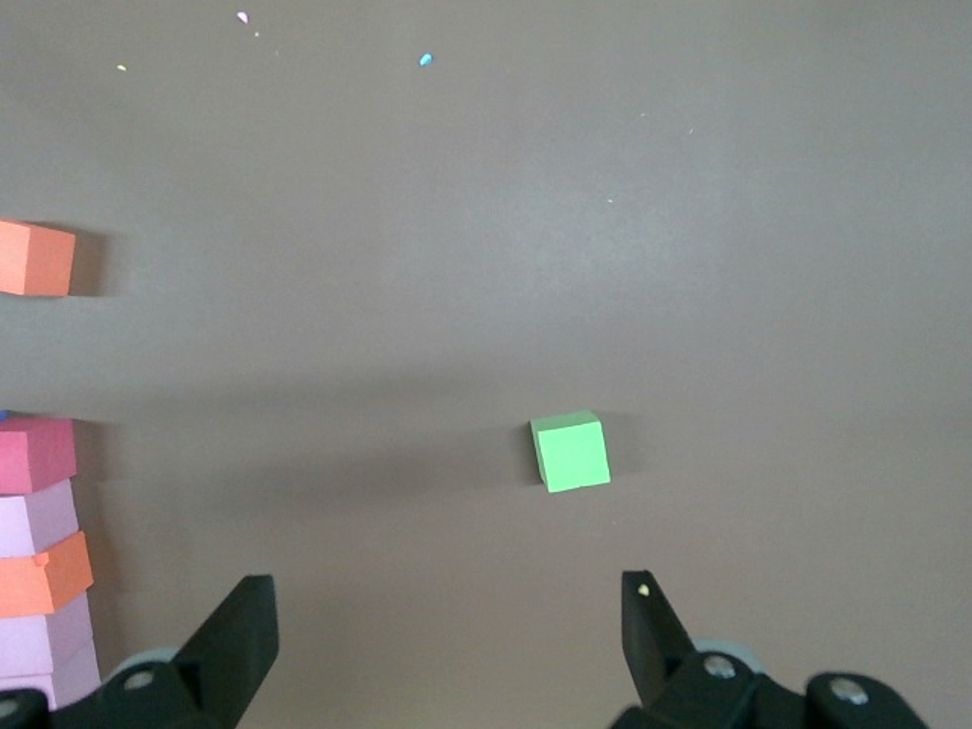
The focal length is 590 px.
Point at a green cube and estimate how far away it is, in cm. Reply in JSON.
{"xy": [571, 454], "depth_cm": 54.4}
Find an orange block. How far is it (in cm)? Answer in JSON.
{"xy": [38, 583], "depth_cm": 55.3}
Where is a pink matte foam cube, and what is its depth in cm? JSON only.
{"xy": [38, 644], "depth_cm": 56.1}
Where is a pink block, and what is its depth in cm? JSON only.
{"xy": [38, 520], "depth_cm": 55.4}
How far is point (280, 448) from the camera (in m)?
0.602
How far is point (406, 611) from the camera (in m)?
0.623
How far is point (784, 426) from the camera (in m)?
0.603
